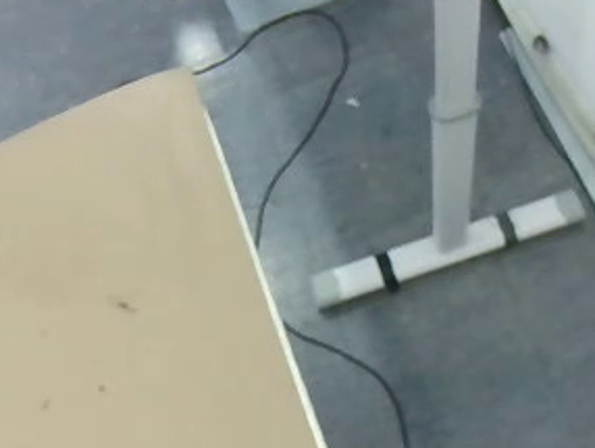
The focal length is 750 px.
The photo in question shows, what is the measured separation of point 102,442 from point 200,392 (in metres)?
0.06

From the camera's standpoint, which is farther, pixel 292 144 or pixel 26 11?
pixel 26 11

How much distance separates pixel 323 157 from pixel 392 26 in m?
0.36

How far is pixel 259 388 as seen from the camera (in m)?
0.35

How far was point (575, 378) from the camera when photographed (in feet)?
3.88

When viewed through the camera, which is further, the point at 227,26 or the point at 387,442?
the point at 227,26

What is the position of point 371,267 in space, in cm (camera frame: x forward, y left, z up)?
(132.7, -13.0, -7.6)

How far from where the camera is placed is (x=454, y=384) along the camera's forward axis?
1.22 meters

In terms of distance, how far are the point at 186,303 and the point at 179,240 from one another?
36 millimetres

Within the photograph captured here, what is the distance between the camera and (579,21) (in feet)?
4.14

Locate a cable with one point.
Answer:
[381,380]

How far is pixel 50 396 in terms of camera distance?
36.7 cm

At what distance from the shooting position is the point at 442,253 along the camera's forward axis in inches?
51.84

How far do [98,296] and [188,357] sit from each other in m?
0.06

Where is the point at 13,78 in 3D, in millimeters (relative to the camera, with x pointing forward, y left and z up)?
(1739, 691, 368)

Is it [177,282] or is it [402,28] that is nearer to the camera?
[177,282]

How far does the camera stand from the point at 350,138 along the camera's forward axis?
58.04 inches

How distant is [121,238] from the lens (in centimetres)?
40.1
